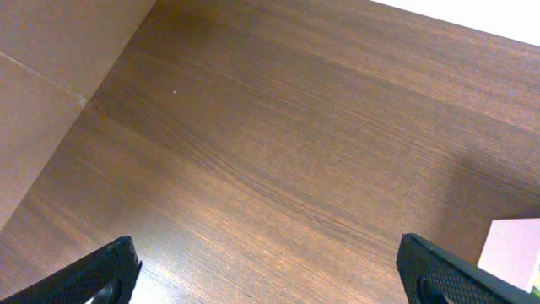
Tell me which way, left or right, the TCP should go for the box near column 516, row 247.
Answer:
Right
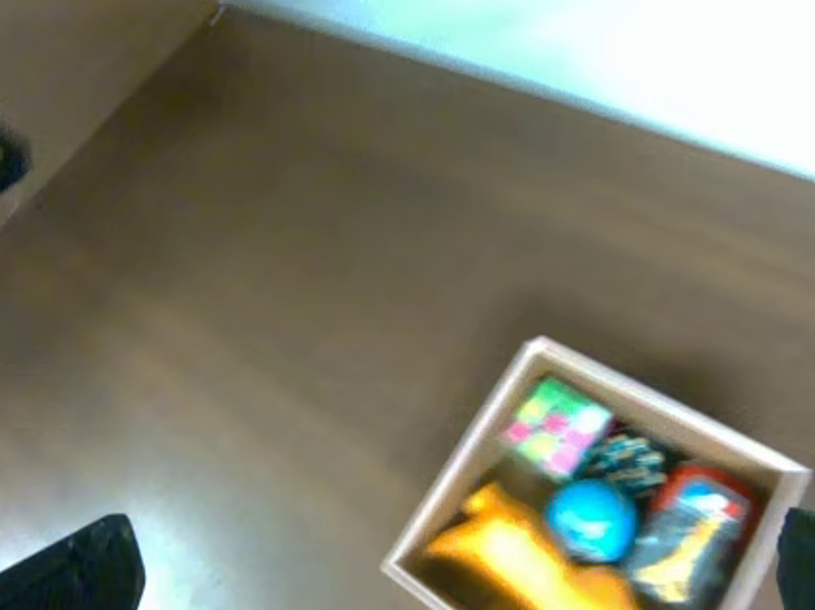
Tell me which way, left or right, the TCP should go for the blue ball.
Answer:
Right
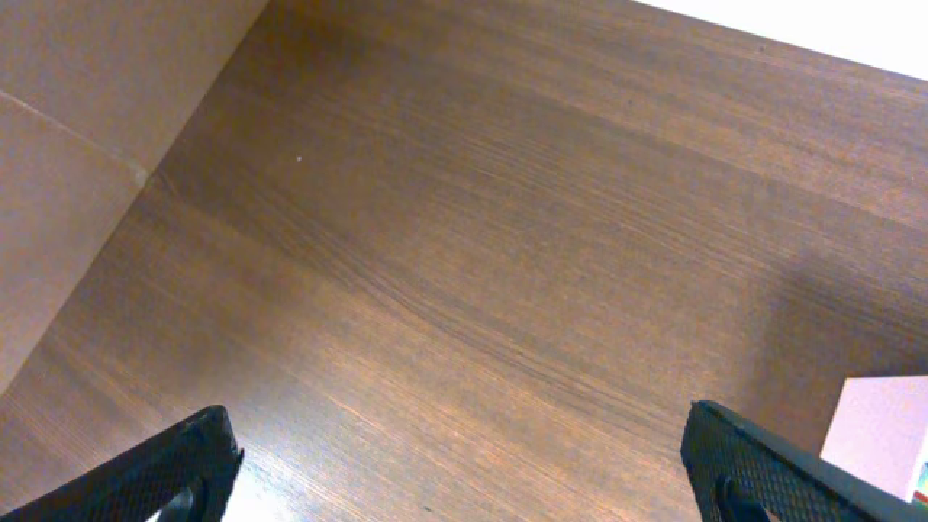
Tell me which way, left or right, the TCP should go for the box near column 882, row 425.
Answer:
Right
